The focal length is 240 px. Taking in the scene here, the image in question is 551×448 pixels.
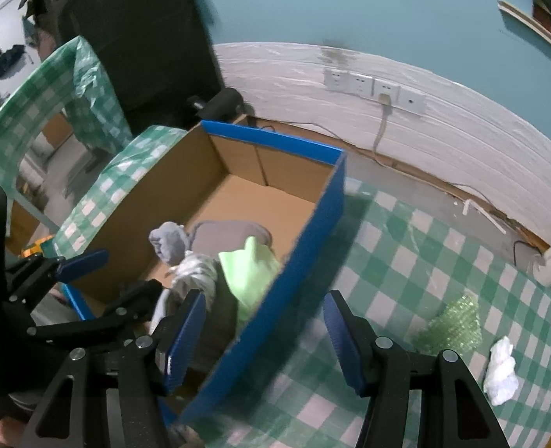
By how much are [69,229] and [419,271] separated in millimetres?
667

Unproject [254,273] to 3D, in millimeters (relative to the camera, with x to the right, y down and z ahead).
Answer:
(-21, 50, 238)

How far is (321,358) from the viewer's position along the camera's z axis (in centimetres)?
22.5

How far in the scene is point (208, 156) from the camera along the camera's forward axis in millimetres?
365

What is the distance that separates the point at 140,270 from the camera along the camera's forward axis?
0.32 m

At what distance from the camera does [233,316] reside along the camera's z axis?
23.2cm

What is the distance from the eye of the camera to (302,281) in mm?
272

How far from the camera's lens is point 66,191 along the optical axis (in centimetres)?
113.1

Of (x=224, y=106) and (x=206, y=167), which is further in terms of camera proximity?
(x=224, y=106)

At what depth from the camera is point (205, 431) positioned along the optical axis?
189 mm

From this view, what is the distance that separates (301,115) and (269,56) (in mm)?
276

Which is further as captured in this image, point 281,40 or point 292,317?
point 281,40

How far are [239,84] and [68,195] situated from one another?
1240mm

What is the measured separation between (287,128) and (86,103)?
79.3 centimetres

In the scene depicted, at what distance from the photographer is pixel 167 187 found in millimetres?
318

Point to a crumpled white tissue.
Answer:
(503, 372)

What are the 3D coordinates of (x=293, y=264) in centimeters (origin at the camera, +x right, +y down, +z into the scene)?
(1.5, 3.4, 20.1)

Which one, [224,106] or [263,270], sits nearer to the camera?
[263,270]
